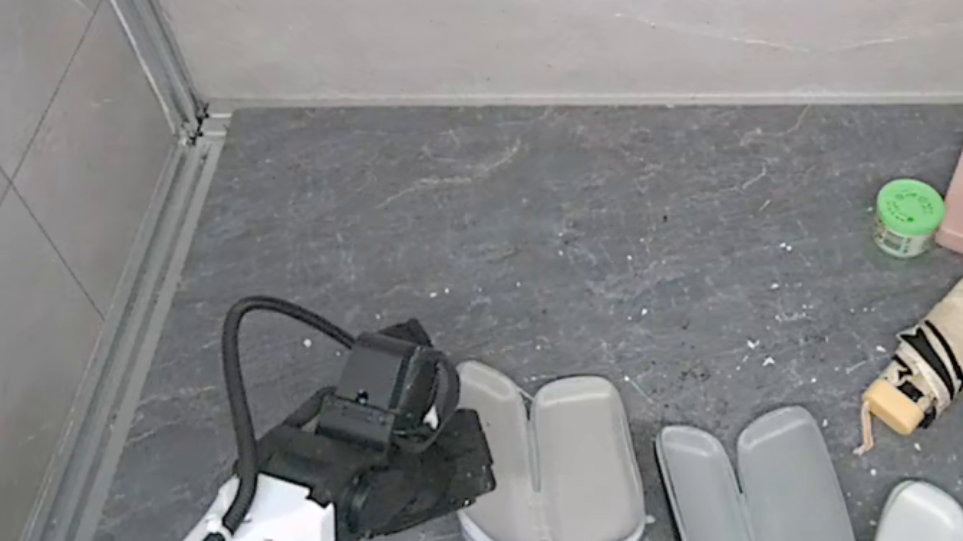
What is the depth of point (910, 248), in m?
1.079
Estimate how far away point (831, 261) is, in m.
1.094
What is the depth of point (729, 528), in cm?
90.1
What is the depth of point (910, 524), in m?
0.902
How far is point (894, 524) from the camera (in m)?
0.896
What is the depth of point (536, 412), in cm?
95.2
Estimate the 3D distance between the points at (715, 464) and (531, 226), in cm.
33.2
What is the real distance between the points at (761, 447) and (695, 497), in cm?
7.6
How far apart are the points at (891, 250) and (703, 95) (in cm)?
31.2
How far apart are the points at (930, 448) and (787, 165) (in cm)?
36.1
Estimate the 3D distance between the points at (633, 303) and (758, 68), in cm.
34.5
